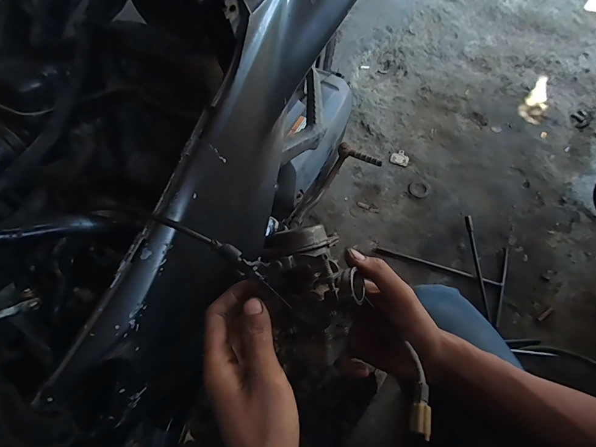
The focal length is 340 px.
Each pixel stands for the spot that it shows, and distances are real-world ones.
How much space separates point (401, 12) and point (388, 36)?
159mm

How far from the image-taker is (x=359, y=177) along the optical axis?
0.945m

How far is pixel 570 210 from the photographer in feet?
2.761

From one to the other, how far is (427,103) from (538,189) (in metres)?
0.413

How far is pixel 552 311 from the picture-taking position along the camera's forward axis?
0.738 metres

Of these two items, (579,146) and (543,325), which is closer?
(543,325)

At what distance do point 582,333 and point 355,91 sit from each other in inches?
34.55

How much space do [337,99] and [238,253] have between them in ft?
1.478

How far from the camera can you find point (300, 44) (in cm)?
31.6

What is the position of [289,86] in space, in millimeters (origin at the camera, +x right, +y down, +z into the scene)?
(-8, -131, 327)

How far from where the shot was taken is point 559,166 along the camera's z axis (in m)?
0.906

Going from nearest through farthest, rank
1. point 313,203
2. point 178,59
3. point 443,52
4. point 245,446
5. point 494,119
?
point 245,446 → point 178,59 → point 313,203 → point 494,119 → point 443,52

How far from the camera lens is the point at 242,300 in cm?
29.7

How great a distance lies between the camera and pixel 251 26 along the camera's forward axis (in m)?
0.286

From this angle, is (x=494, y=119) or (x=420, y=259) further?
(x=494, y=119)

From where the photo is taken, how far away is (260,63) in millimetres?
298

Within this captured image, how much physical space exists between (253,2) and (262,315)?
0.254m

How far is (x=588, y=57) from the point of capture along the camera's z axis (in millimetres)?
1058

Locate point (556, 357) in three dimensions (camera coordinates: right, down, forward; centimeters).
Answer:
(53.6, 27.7, 67.9)

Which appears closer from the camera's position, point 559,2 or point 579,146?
point 579,146

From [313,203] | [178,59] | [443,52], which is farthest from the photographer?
[443,52]

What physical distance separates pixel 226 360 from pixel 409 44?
4.078 ft

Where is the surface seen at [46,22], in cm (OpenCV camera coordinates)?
(-29.9, -24.0, 42.4)
